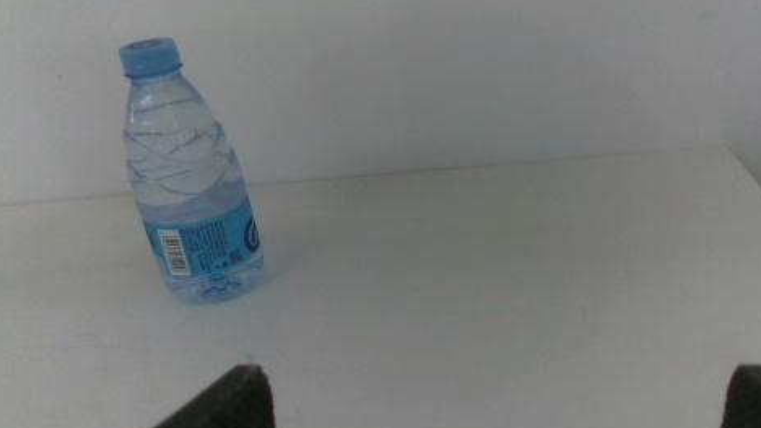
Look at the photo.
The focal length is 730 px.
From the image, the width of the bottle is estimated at 2.5 inches.
